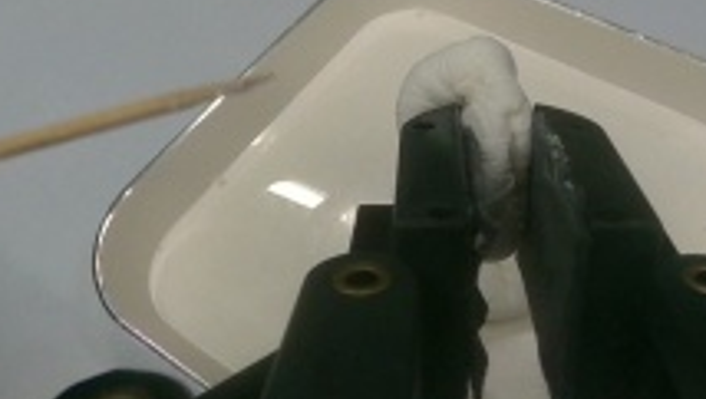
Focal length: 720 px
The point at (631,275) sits 7.3 cm from the camera.
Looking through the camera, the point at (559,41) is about 22.2 cm away.
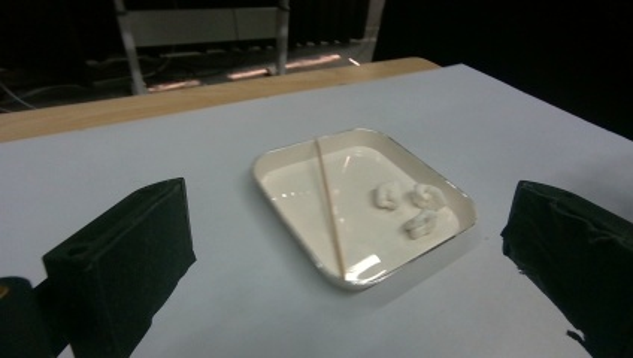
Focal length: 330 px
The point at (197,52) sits 201.6 cm from the camera.
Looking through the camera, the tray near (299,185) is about 28.7 cm away.
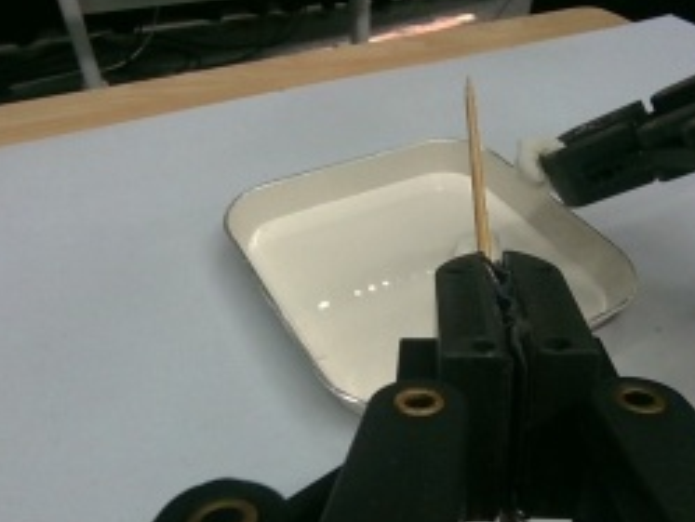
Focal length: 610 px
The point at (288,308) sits 26.8 cm from the camera.
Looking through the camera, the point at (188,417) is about 22.9 cm away.
